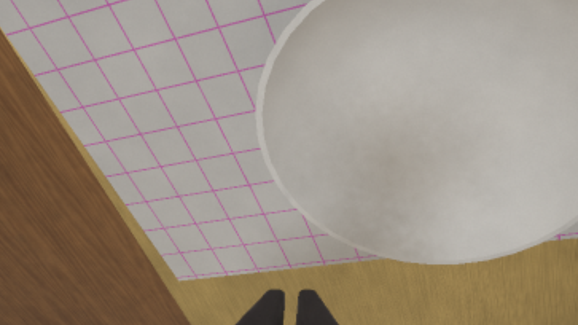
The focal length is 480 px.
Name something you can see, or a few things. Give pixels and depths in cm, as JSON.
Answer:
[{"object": "bowl", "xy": [451, 105], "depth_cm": 22.2}]

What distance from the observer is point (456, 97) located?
219 millimetres

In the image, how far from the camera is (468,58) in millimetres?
205

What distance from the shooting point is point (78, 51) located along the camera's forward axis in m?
0.248

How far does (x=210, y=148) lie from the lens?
27.2cm

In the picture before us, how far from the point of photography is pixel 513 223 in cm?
23.7

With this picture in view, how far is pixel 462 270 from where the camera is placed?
0.970 ft

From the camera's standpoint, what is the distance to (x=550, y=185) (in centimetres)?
22.4

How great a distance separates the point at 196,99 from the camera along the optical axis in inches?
9.94

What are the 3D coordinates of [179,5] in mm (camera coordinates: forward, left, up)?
(221, 49, 72)
